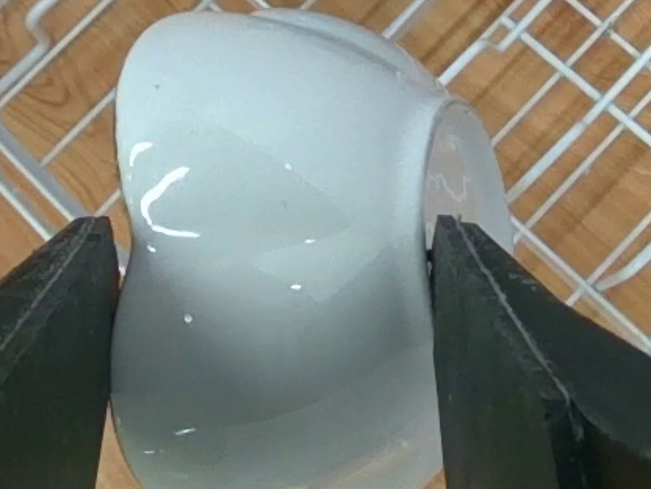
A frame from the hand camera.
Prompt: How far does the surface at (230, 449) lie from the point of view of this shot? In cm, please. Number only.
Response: 14.7

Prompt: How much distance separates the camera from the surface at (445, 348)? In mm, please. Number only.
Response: 122

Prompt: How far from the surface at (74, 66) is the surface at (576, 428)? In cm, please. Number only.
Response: 35.0

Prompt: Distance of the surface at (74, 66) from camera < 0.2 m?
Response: No

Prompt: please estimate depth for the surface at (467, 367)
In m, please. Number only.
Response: 0.109

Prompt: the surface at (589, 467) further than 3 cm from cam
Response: Yes

